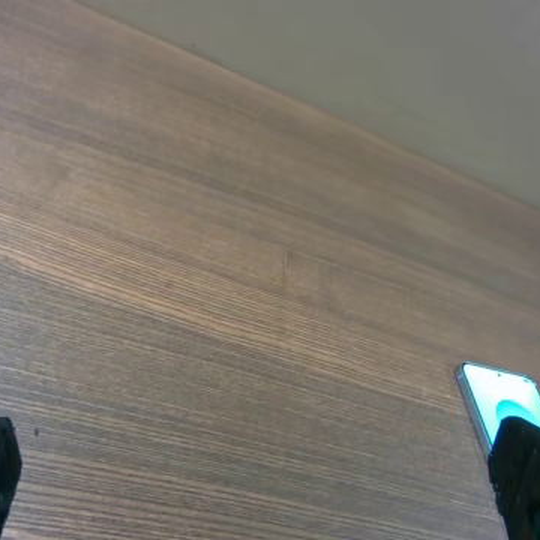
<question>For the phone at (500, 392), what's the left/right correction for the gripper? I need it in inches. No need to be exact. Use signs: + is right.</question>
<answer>+7</answer>
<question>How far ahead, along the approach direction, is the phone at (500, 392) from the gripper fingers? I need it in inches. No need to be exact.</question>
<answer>8</answer>
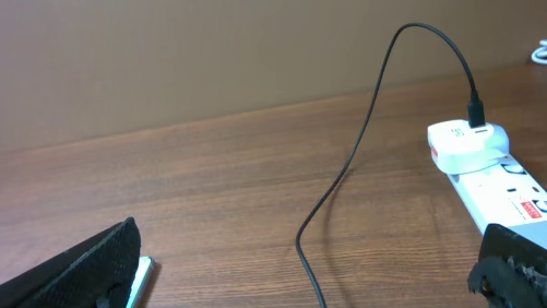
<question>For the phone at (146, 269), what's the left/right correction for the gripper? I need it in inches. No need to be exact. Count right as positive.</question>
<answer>-6</answer>
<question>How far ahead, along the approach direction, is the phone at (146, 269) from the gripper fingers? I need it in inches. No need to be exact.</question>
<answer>7</answer>
